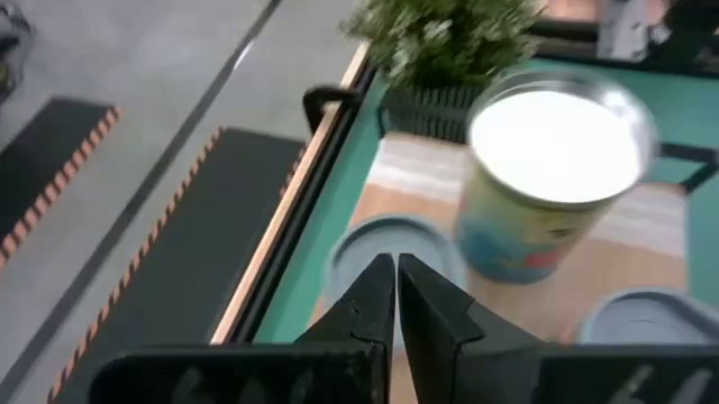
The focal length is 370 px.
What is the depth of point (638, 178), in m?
0.128
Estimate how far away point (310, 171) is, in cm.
42.8
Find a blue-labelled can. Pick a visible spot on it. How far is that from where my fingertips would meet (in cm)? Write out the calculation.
Where the fingertips would meet: at (396, 269), depth ≈ 11.0 cm
Blue-labelled can: at (563, 129), depth ≈ 14.7 cm
Forward = object depth − fingertip depth = 14.7 − 11.0 = 3.7 cm
Right of the fingertips ≈ 7.1 cm
Down from the fingertips ≈ -5.0 cm
Total distance = √(forward² + right² + down²) = √(3.7² + 7.1² + (-5.0)²) = 9.4 cm
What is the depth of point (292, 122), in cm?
154.6
